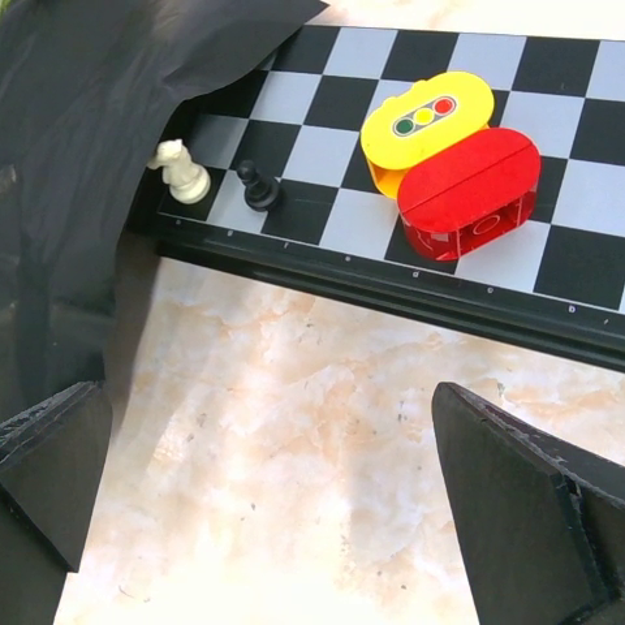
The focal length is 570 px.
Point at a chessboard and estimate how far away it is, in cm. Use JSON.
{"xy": [624, 285], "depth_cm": 24.5}
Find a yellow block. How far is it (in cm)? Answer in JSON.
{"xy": [429, 117], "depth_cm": 26.3}
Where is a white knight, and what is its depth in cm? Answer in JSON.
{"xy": [186, 179], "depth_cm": 32.0}
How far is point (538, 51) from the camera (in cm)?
29.3
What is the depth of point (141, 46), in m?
0.36
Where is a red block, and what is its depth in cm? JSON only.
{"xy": [470, 188], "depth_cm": 24.8}
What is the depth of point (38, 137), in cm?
44.3
